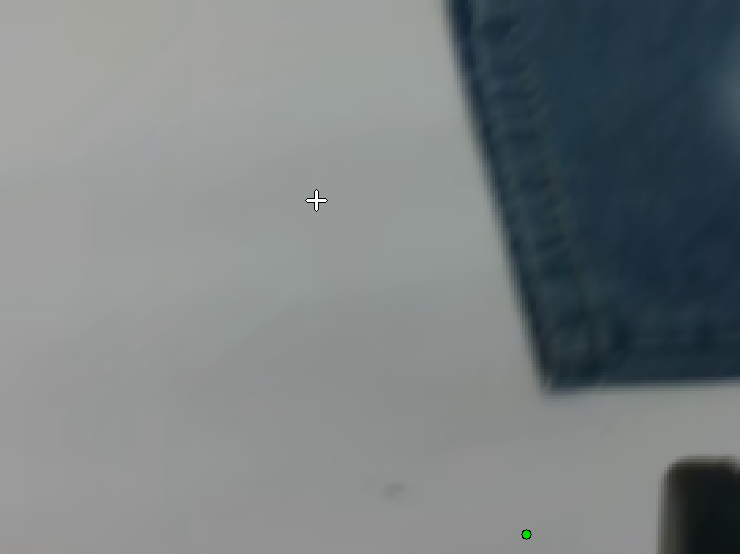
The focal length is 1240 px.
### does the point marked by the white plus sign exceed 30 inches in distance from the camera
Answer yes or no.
no

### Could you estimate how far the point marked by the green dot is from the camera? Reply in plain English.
Estimated at 15.2 inches.

